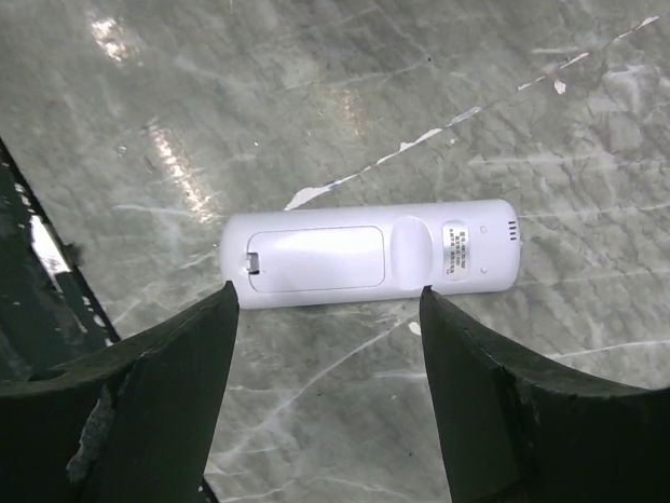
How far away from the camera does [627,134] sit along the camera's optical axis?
0.703 feet

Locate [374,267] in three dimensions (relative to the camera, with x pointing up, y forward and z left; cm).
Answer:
(-0.7, 19.4, -1.8)

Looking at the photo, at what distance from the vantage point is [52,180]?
20.4cm

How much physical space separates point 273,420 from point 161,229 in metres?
0.11

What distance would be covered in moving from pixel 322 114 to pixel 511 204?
10.6 cm

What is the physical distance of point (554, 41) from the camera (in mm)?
208

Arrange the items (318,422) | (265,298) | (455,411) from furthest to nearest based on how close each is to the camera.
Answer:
(318,422) > (265,298) > (455,411)

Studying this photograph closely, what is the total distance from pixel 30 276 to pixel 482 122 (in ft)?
0.77

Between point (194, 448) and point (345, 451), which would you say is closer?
point (194, 448)

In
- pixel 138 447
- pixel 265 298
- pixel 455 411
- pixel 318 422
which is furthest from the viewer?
pixel 318 422

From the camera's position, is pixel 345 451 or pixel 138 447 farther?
pixel 345 451

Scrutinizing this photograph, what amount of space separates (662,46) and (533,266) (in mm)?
129

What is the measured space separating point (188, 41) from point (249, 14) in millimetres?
32

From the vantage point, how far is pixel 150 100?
202 mm

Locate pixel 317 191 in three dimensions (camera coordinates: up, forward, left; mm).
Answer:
(30, 210, 8)

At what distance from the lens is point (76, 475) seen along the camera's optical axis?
0.07 meters

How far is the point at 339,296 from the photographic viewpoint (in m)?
0.20

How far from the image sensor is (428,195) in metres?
0.21

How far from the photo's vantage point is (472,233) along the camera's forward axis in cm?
19.5

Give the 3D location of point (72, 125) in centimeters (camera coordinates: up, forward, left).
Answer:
(6.0, 20.2, 12.5)

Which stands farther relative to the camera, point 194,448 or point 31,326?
point 31,326

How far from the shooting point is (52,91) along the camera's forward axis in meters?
0.20

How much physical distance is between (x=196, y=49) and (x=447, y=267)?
15.7 cm
